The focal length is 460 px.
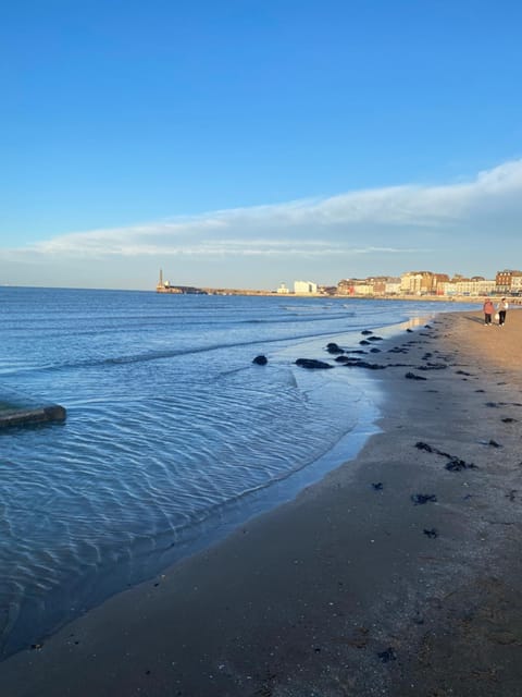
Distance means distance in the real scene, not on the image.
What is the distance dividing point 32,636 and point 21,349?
917 inches

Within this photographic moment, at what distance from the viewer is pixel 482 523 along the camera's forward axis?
17.0ft

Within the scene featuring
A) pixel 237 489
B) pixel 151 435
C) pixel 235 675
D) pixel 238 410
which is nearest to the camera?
pixel 235 675

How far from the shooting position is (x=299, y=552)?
15.3 feet

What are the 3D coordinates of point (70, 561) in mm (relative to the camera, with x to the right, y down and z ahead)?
(-1861, 2073, 4523)

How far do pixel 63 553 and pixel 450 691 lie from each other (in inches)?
143

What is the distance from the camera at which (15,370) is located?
17359 millimetres

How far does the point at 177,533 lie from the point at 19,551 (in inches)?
62.4

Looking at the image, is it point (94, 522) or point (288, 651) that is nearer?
point (288, 651)

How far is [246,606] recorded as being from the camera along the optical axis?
3.78 m

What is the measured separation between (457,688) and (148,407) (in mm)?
9608

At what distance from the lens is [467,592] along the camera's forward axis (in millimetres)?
3869

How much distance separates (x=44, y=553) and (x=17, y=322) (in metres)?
41.9

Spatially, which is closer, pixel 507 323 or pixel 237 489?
pixel 237 489

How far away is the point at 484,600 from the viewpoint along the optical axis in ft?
12.3

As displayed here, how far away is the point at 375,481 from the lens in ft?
21.5

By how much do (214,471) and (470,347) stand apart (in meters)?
21.1

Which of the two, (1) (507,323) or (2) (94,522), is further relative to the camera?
(1) (507,323)

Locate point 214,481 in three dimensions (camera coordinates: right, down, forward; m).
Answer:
(-0.66, 1.92, 6.67)

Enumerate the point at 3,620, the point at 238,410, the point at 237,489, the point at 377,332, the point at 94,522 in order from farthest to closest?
the point at 377,332, the point at 238,410, the point at 237,489, the point at 94,522, the point at 3,620

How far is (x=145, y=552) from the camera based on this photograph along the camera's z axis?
15.5 feet

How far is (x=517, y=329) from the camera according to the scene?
3519 cm

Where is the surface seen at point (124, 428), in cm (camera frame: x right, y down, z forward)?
(-282, 165, 960)
